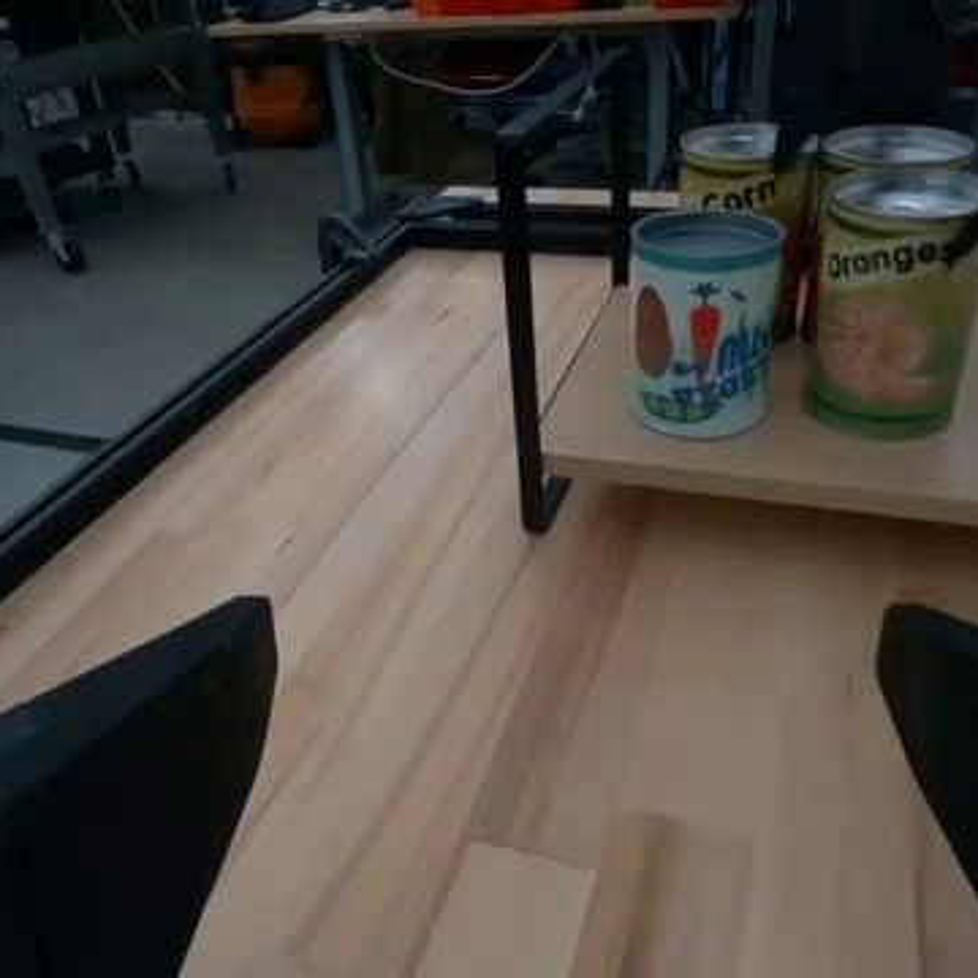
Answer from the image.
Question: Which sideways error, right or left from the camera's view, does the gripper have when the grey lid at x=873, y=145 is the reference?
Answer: left

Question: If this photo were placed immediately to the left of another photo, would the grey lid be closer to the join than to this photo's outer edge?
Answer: yes

